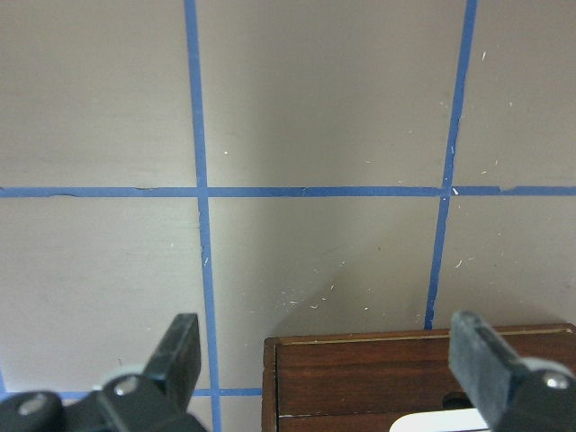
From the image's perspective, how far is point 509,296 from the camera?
0.46 m

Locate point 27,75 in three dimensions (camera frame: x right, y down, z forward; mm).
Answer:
(-235, -123, 367)

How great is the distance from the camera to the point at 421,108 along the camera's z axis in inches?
15.47

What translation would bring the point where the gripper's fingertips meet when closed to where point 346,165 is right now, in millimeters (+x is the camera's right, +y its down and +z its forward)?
(39, -87, 248)

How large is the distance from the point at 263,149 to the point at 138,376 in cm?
31.2

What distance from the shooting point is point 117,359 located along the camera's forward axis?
1.525ft

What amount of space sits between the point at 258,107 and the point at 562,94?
285 millimetres

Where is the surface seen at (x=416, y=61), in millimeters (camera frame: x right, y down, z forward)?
(109, -138, 379)

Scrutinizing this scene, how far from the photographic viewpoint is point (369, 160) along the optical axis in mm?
406

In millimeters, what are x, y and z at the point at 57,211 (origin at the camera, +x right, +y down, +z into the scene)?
(-231, -4, 408)

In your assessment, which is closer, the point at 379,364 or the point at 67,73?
the point at 67,73

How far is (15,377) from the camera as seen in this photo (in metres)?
0.47

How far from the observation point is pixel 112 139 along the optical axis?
1.276 feet

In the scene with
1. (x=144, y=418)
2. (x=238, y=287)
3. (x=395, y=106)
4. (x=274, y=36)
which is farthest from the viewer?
(x=238, y=287)

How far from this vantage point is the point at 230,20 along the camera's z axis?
14.20 inches

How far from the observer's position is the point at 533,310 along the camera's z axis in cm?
46.9

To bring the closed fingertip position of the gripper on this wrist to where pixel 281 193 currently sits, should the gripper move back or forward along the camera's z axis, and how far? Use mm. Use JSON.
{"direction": "forward", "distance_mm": 254}

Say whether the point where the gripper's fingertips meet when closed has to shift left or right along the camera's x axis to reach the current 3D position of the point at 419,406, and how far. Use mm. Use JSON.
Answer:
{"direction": "right", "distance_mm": 95}

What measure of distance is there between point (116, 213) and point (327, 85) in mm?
237

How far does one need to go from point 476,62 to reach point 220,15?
231 millimetres

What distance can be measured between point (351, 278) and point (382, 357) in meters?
0.09

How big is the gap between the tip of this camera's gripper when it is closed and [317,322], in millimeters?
311

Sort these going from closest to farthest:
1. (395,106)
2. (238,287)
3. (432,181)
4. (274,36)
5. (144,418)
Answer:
1. (144,418)
2. (274,36)
3. (395,106)
4. (432,181)
5. (238,287)

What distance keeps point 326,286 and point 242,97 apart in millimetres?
210

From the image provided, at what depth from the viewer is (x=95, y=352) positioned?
46.1cm

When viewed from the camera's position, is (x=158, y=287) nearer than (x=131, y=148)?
No

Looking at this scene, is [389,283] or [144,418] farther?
[389,283]
